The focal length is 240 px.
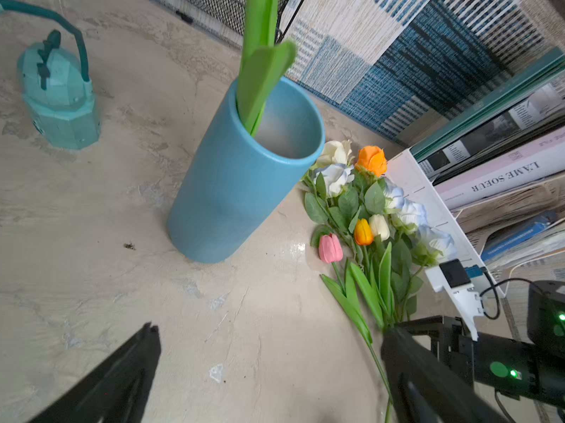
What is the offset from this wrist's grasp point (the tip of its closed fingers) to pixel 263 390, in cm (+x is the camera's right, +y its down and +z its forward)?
(-1.9, 15.0, 18.9)

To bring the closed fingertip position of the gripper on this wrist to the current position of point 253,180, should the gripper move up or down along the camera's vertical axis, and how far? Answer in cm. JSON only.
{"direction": "up", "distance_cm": 6.7}

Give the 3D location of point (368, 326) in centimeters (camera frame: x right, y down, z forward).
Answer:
(13.9, 17.6, 39.7)

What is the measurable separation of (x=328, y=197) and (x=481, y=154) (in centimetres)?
30.7

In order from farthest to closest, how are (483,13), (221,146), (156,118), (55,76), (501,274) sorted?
(501,274)
(483,13)
(156,118)
(55,76)
(221,146)

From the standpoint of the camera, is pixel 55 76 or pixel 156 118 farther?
pixel 156 118

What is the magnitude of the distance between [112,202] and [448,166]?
600mm

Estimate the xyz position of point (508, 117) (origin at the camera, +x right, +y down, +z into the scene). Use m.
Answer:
(0.390, -0.152, 0.420)

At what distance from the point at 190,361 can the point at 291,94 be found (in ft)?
0.888

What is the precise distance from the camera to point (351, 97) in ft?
1.973

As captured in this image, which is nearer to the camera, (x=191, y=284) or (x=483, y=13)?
(x=191, y=284)

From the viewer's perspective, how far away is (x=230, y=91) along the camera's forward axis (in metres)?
0.138

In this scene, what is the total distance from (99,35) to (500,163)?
69.2 centimetres

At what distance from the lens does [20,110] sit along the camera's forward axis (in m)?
0.260

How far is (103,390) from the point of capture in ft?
0.213

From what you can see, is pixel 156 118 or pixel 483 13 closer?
pixel 156 118

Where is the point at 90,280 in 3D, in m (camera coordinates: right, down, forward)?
(-0.199, 0.067, 0.240)

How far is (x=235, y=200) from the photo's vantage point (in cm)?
17.4

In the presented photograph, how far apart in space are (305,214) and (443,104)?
1.583 feet

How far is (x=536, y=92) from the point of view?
0.382 metres

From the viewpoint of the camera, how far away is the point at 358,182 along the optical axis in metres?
0.479

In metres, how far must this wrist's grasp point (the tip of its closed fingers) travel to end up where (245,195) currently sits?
0.095

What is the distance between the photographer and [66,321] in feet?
0.722

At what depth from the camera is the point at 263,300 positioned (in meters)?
0.323

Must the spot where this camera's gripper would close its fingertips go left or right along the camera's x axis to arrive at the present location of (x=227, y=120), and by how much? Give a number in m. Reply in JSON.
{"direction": "left", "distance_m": 0.029}

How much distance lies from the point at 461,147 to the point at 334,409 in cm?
48.7

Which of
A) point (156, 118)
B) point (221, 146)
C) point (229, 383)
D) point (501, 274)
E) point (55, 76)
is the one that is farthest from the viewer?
point (501, 274)
